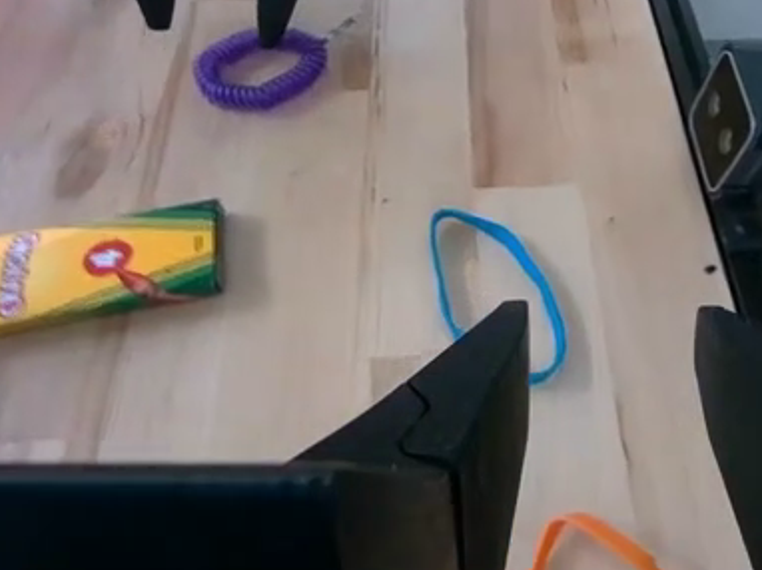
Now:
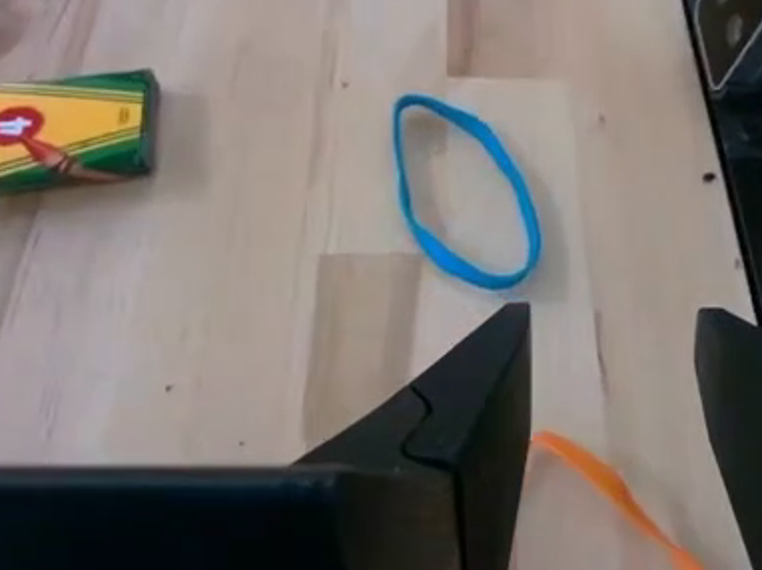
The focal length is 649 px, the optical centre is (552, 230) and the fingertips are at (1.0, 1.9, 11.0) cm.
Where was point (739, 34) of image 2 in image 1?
[729, 145]
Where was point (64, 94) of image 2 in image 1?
[147, 227]
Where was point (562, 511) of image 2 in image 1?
out of view
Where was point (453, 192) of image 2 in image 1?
[485, 294]
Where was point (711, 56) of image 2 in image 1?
[706, 160]
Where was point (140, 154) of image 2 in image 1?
[214, 277]
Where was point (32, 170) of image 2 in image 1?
[124, 297]
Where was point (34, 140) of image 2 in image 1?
[125, 270]
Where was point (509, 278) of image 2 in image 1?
[542, 372]
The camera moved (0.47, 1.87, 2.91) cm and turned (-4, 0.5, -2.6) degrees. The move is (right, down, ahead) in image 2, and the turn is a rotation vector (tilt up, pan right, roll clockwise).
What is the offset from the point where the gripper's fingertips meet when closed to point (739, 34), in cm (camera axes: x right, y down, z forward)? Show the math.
In image 1: (729, 145)
Lens distortion: small
Without the rotation = (729, 145) rotated by (4, -0.5, 2.6) degrees = (730, 107)
Shift in y = 107 - 34 = 73 px
Pixels from centre = 107 - 230 = -123 px
Depth = (focal length * move down - pixels from centre * move ahead) / shift = (649 * 1.87 - (-123) * 2.91) / 73 = (1213.63 - (-357.93)) / 73 = 1571.56 / 73 = 21.5 cm
Right of the camera = (x - centre x) * depth / focal length = (739 - 552) * 21.5 / 649 = 6.2 cm
Down from the camera = (y - centre y) * depth / focal length = (34 - 230) * 21.5 / 649 = -6.5 cm
From the fingertips = (right, down, depth) - fingertips = (6.2, -6.5, 21.5) - (1.0, 1.9, 11.0) = (5.2, -8.4, 10.5) cm
Between the fingers? no
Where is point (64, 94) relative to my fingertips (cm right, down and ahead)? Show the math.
In image 1: (147, 227)
Lens distortion: small
Without the rotation = (147, 227) rotated by (4, -0.5, 2.6) degrees = (139, 163)
Shift in x = 139 - 64 = 75 px
Pixels from centre = 139 - 552 = -413 px
Depth = (focal length * move right - pixels from centre * move ahead) / shift = (649 * 0.47 - (-413) * 2.91) / 75 = (305.03 - (-1201.83)) / 75 = 1506.86 / 75 = 20.1 cm
Right of the camera ≈ -15.4 cm
Down from the camera ≈ -4.3 cm
From the fingertips = (right, down, depth) - fingertips = (-15.4, -4.3, 20.1) - (1.0, 1.9, 11.0) = (-16.4, -6.2, 9.1) cm
Between the fingers? no
